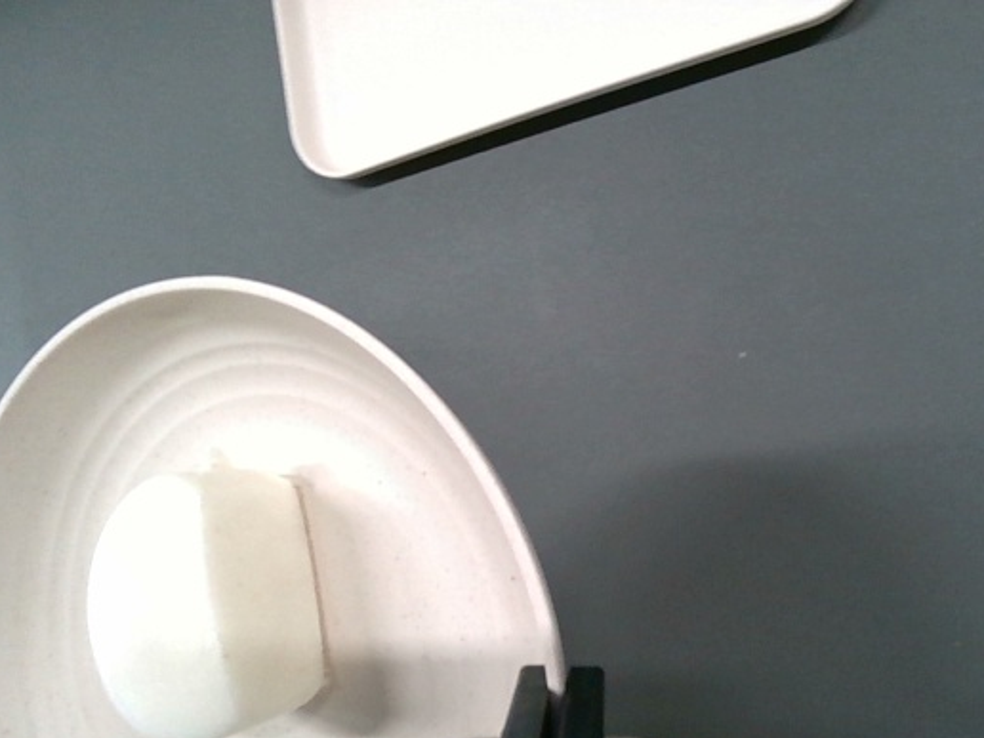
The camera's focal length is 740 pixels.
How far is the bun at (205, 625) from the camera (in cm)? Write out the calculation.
True size ~ 6.0 cm
Endpoints: (181, 473), (223, 736)
Apparent size = sqrt((223 - 181)**2 + (736 - 473)**2) = 266 px
Depth = focal length * true size / apparent size = 740 * 6.0 / 266 = 16.7 cm
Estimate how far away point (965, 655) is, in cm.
29.7
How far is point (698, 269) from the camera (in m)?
0.328
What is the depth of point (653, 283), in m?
0.335
